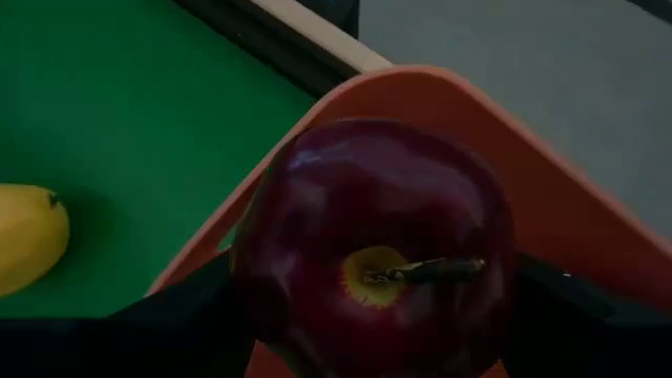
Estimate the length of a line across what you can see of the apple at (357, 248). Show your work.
True size ≈ 6.1 cm
Opposite edges: (232, 248), (513, 248)
Size in the image = 513 − 232 = 281 px
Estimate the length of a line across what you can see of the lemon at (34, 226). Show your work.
True size ≈ 4.5 cm
Opposite edges: (34, 186), (34, 280)
Size in the image = 280 − 186 = 94 px
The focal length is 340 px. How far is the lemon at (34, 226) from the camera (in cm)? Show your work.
Distance = focal length × true size ÷ size in the image = 340 × 4.5 ÷ 94 = 16.3 cm
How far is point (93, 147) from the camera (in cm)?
19.4
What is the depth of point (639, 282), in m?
0.112
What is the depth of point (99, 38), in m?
0.202
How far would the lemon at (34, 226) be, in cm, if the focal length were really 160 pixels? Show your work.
Distance = focal length × true size ÷ size in the image = 160 × 4.5 ÷ 94 = 7.7 cm
